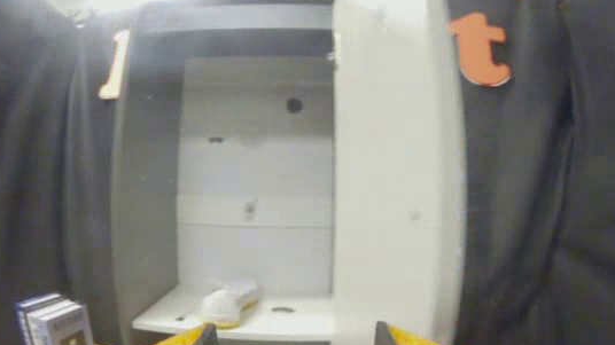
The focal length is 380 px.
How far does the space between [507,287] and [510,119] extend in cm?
54.5

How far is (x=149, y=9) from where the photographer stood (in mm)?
598

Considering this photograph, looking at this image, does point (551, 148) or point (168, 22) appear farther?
point (551, 148)

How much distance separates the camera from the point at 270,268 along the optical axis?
0.829m

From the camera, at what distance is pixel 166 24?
1.975ft

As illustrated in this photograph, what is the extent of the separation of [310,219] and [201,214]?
24.9 cm

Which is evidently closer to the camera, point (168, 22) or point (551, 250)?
point (168, 22)

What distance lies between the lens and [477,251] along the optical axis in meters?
0.935

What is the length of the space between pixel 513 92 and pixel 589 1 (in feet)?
1.470

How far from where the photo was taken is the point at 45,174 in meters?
0.883

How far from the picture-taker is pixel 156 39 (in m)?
0.641

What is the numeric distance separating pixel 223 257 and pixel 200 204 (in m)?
0.148

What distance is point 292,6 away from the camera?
2.020 ft

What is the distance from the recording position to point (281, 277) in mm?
828

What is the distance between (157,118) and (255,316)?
1.565 ft

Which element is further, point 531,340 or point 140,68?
point 531,340

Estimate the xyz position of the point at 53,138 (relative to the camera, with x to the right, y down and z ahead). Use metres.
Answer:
(-0.741, -0.120, 0.915)

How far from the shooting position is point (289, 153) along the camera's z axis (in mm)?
851

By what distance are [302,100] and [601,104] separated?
816 mm

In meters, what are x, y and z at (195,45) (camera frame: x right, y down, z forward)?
(-0.232, -0.305, 0.719)

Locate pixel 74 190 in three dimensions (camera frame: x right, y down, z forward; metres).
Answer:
(-0.657, 0.056, 0.914)
